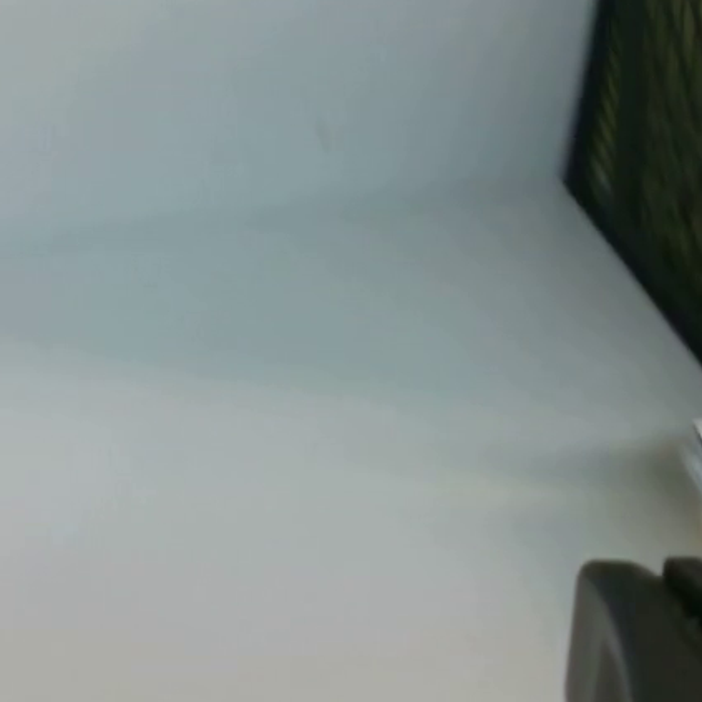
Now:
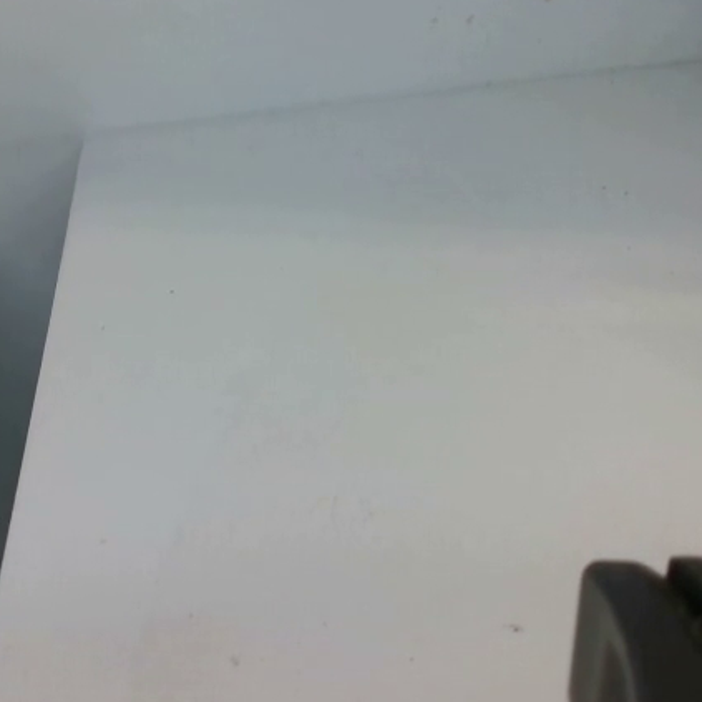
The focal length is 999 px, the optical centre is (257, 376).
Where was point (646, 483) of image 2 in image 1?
[401, 675]
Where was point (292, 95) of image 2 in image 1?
[94, 235]
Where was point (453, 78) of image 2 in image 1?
[245, 222]
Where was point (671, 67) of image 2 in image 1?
[436, 216]
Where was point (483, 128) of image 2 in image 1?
[272, 278]
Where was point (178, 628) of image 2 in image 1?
out of view
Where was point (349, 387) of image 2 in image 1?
[146, 576]
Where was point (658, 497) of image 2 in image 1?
[410, 689]
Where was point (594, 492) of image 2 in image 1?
[358, 686]
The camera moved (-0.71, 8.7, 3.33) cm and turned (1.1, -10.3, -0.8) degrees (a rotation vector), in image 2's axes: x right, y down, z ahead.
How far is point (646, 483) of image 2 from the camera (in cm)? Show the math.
Same point in image 1: (401, 675)
Lens distortion: small
With the camera's turn undone = (401, 675) rotated by (-1.1, 10.3, 0.8) degrees = (588, 713)
Disparity in y = 713 - 483 = 230 px
Pixels from centre = 713 - 376 = 337 px
Depth = (focal length · move down - pixels from centre · move ahead) / disparity = (999 · 8.7 - 337 · 3.33) / 230 = (8691.3 - 1122.21) / 230 = 7569.09 / 230 = 32.9 cm
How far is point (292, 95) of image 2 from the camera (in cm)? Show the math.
Same point in image 1: (94, 235)
Lens distortion: small
With the camera's turn undone = (94, 235) rotated by (-1.1, 10.3, 0.8) degrees = (277, 255)
Disparity in y = 255 - 95 = 160 px
Pixels from centre = 255 - 376 = -121 px
Depth = (focal length · move down - pixels from centre · move ahead) / disparity = (999 · 8.7 - (-121) · 3.33) / 160 = (8691.3 - (-402.93)) / 160 = 9094.23 / 160 = 56.8 cm
